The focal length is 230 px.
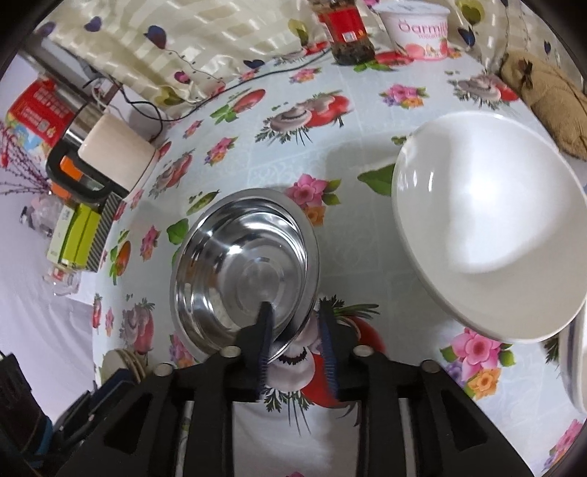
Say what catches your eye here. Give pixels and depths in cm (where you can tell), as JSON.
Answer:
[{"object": "steel bowl", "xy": [242, 264], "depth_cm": 18.3}, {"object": "white ceramic bowl", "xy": [484, 228]}]

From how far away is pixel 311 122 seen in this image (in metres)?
0.223

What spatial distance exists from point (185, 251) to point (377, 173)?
0.551 feet

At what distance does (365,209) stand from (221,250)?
0.120 meters

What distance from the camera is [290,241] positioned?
15.8 centimetres

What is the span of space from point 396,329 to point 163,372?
12.6 centimetres

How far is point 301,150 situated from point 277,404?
0.224m

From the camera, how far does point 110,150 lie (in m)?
0.303

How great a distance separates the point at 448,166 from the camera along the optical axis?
86 millimetres

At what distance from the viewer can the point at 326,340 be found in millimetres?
92

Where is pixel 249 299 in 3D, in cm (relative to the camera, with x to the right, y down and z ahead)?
(-3.5, 4.0, 17.6)

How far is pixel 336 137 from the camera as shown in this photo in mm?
198

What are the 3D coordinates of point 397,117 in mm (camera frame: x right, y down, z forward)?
(102, -129, 176)

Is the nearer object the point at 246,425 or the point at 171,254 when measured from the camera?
the point at 246,425

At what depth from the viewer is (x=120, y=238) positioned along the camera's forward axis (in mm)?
356

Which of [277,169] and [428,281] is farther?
[277,169]

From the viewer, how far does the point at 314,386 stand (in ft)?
0.431

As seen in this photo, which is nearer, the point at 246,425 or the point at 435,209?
the point at 435,209
